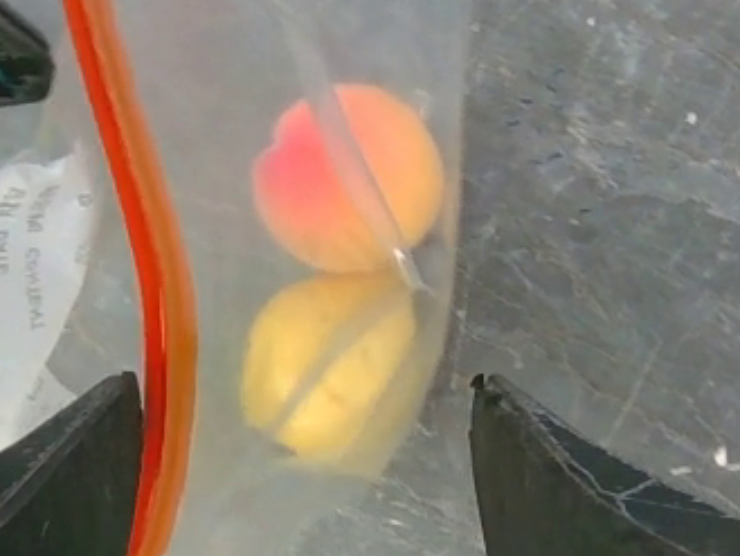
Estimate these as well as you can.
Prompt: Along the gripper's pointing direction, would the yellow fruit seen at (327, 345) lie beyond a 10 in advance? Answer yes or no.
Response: no

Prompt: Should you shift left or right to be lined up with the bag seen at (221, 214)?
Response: left

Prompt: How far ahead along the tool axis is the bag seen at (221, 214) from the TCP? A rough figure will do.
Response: 0.24 m

